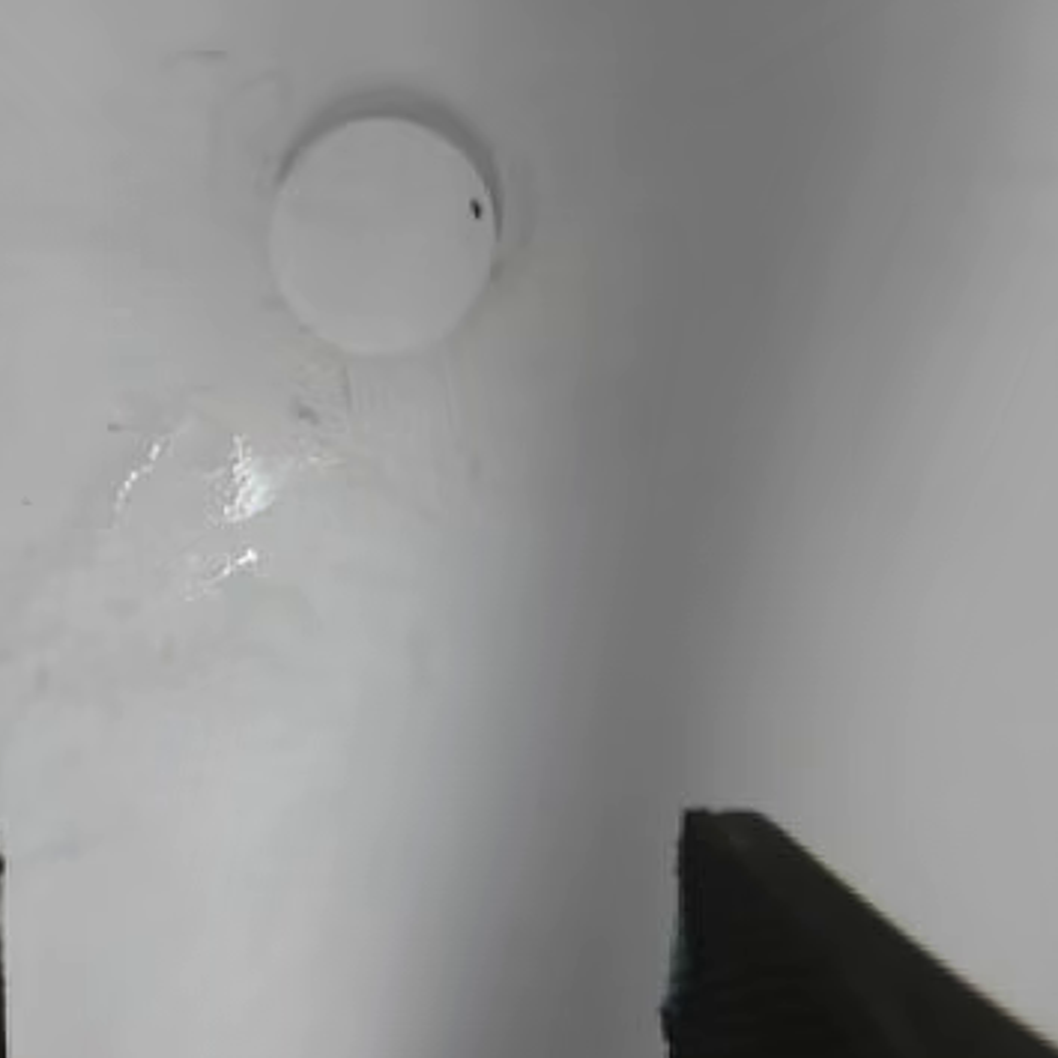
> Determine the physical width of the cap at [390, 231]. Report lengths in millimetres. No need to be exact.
41
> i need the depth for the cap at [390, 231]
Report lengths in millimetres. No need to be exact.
253
